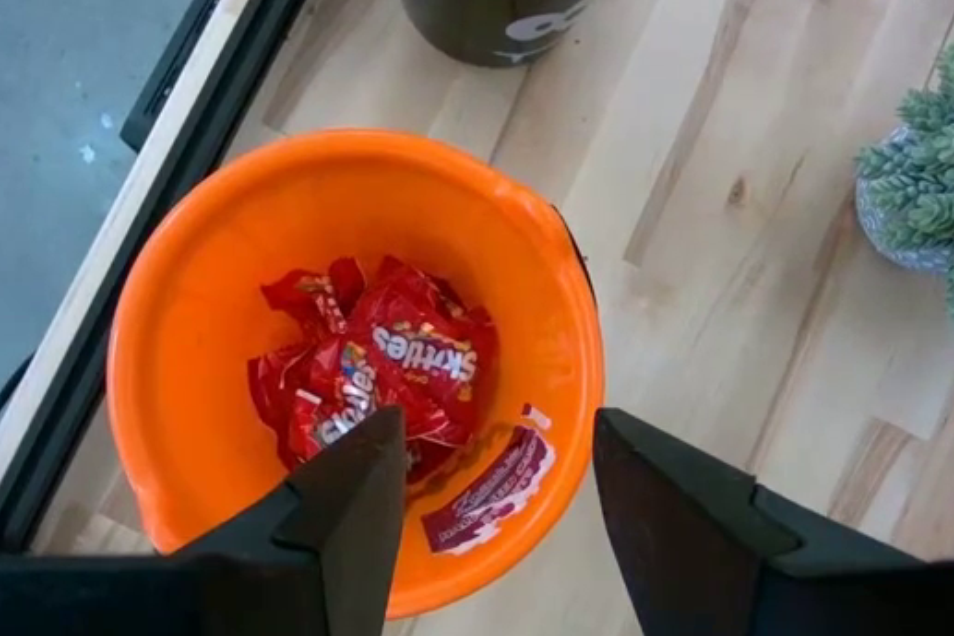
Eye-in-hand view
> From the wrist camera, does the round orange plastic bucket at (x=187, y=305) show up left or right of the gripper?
left
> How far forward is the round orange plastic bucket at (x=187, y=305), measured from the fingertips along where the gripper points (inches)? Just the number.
4.4
